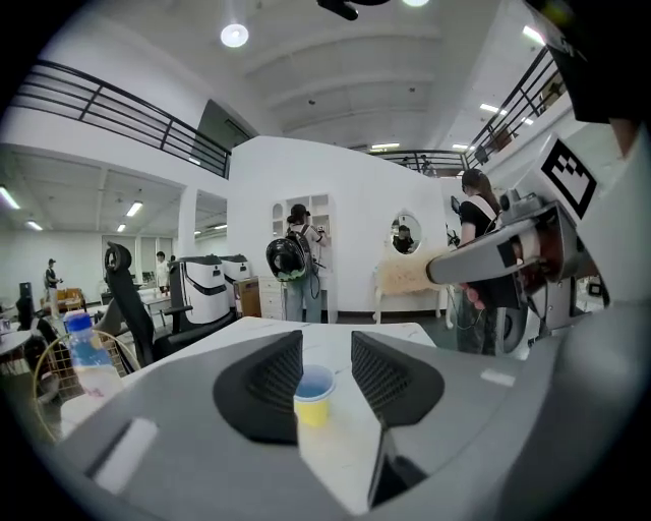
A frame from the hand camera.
- the point at 346,195 camera range (metres): 2.3
- camera-to-point at 333,281 distance (metres): 2.1
- more remote of the point at 290,166 and the point at 196,325: point at 290,166
- the point at 374,311 depth value (metres): 2.2
- the point at 333,281 ↔ the point at 196,325 distance (metres): 1.9
